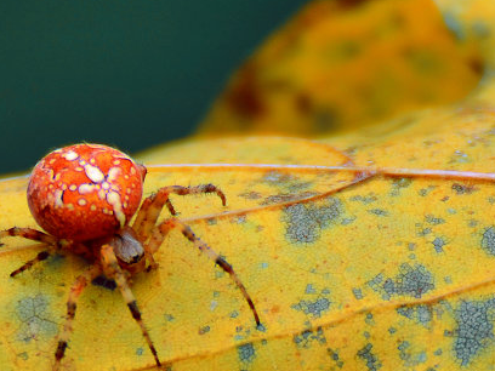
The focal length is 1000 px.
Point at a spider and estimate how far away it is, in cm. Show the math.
Pixel: (102, 227)
Edge pixels: (29, 183), (260, 320)
Size in the image = sqrt((260 - 29)**2 + (320 - 183)**2) = 269 px
Actual size ~ 2.0 cm
Distance = focal length * actual size / size in the image = 1000 * 2.0 / 269 = 7.4 cm
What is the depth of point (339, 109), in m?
0.101
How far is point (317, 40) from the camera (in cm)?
10.0
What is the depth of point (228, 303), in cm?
6.7
